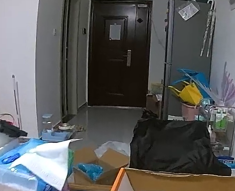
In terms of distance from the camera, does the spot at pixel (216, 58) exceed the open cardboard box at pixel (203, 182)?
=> Yes
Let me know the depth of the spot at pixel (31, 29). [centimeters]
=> Around 248.7 cm
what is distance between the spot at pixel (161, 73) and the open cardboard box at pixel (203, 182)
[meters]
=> Around 4.266 m
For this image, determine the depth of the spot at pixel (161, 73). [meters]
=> Around 4.590 m
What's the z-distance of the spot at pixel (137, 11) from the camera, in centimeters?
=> Around 444.2 cm
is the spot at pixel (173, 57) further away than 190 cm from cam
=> Yes
